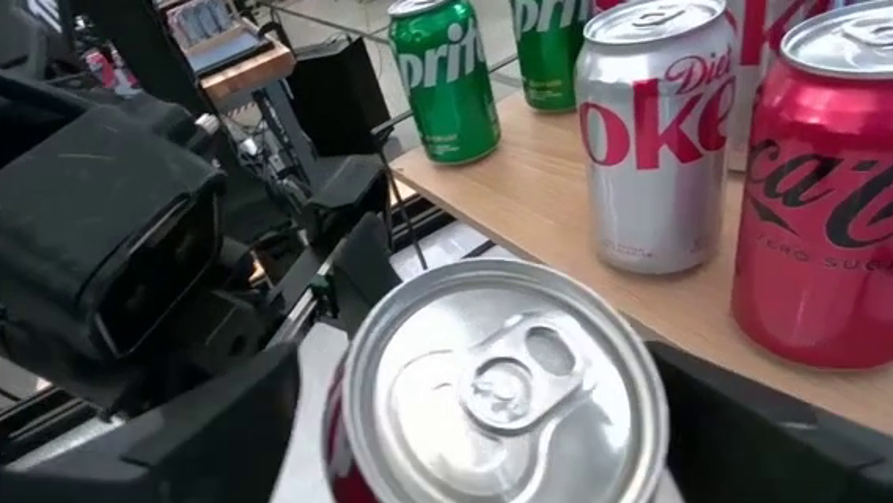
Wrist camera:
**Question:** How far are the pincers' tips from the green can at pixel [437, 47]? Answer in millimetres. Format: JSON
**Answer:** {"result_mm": 308}

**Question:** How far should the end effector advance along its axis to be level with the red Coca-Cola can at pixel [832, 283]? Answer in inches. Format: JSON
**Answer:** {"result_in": 2.7}

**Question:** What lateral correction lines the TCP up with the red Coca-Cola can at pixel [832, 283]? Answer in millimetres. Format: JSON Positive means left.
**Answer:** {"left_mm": -129}

